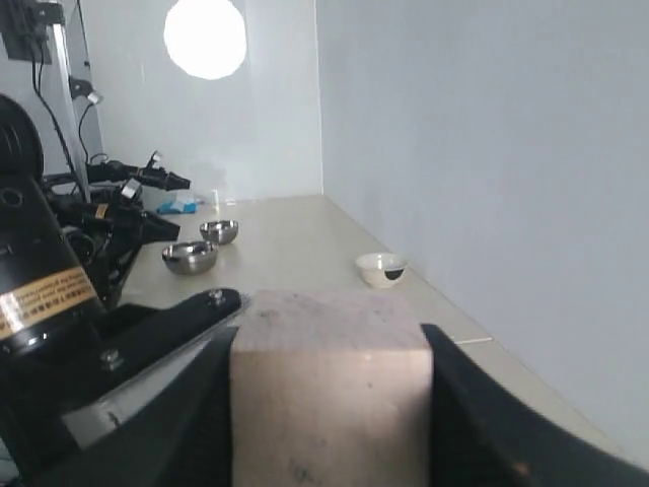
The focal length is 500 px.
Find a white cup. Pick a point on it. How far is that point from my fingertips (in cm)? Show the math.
Where the fingertips would meet: pixel (329, 364), depth ≈ 12.0 cm
White cup: pixel (382, 268), depth ≈ 114.6 cm
Ahead = object depth - fingertip depth = 114.6 - 12.0 = 102.6 cm
Right of the fingertips ≈ 13.6 cm
Down from the fingertips ≈ 6.8 cm
Total distance = √(ahead² + right² + down²) = √(102.6² + 13.6² + 6.8²) = 103.7 cm
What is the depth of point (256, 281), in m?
1.22
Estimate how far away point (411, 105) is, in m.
1.18
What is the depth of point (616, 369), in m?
0.62
